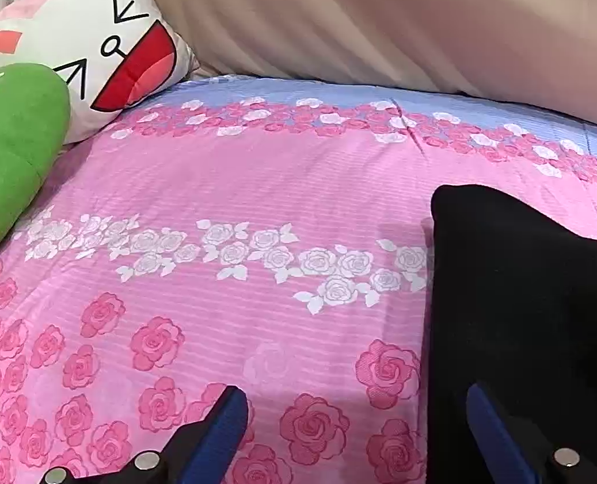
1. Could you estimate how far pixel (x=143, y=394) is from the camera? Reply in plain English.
The distance from the camera to pixel (x=143, y=394) is 181mm.
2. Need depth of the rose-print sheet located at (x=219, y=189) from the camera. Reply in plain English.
The picture puts the rose-print sheet located at (x=219, y=189) at a depth of 335mm.
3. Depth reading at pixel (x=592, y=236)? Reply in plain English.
Pixel (x=592, y=236) lies at roughly 248mm from the camera.
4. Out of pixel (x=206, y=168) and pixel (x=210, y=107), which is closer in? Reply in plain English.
Between pixel (x=210, y=107) and pixel (x=206, y=168), the nearer to the camera turns out to be pixel (x=206, y=168).
